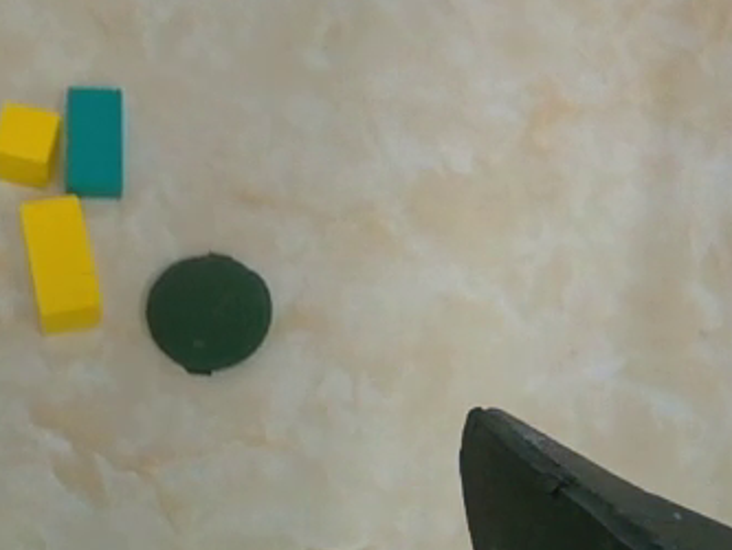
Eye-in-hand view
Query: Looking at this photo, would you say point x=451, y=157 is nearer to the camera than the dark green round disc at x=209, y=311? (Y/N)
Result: N
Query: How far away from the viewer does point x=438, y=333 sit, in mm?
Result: It's roughly 427 mm from the lens.
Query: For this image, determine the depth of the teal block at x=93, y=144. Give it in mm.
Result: 404 mm or so.
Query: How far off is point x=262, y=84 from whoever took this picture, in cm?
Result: I'd estimate 45.3 cm.
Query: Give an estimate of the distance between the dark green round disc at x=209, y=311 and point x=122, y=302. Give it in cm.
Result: It's about 3.8 cm.
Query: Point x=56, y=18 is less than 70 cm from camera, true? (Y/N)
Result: Y
